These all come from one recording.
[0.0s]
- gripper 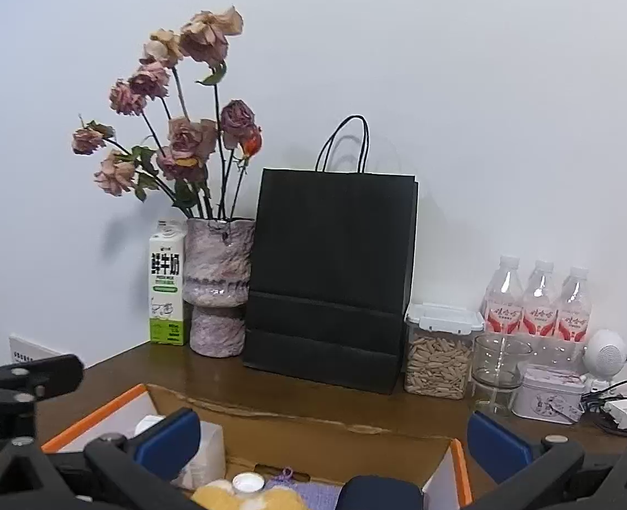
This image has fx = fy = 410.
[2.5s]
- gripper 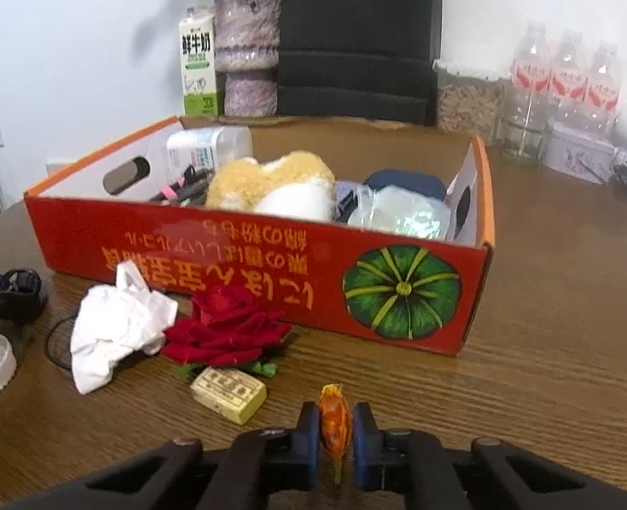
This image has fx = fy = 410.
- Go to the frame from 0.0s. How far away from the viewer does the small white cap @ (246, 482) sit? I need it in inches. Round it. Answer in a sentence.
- The camera sees the small white cap @ (246, 482) at a depth of 13 in.
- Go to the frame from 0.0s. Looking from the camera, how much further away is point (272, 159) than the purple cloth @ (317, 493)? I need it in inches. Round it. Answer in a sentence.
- Relative to the purple cloth @ (317, 493), point (272, 159) is further back by 17 in.
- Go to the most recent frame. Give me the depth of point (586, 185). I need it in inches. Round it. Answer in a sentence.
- The range from the camera to point (586, 185) is 19 in.
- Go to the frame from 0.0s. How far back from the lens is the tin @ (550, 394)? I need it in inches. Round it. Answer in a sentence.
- The z-distance from the camera to the tin @ (550, 394) is 20 in.
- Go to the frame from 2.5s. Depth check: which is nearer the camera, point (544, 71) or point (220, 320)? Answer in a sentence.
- The nearer to the camera, of point (544, 71) and point (220, 320), is point (220, 320).
